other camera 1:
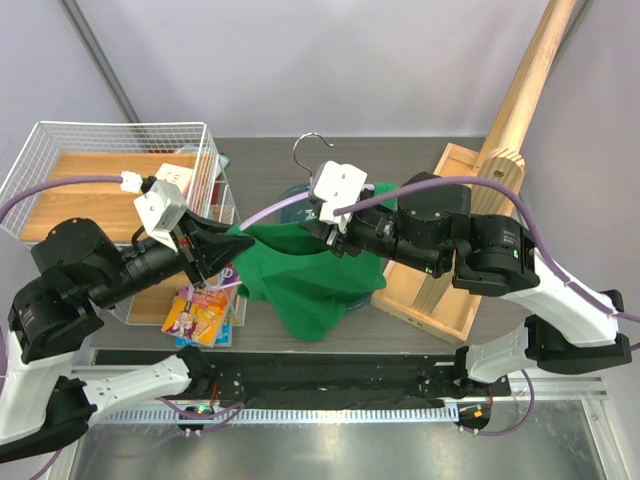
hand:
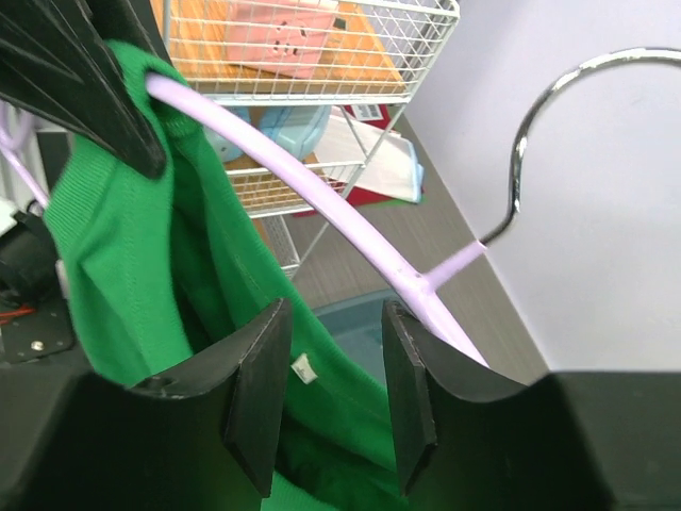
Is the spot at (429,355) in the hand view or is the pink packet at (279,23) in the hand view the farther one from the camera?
pink packet at (279,23) in the hand view
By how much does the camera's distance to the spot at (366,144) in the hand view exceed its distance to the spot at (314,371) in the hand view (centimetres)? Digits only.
67.8
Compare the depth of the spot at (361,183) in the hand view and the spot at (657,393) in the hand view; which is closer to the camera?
spot at (657,393) in the hand view
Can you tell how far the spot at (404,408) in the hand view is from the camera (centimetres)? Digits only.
8.8
